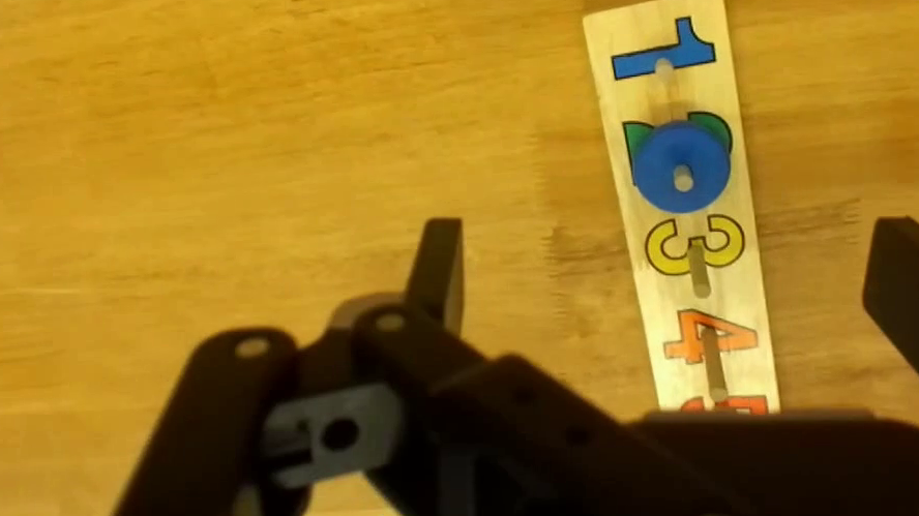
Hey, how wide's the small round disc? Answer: 0.037 m.
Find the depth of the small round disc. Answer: 0.297 m.
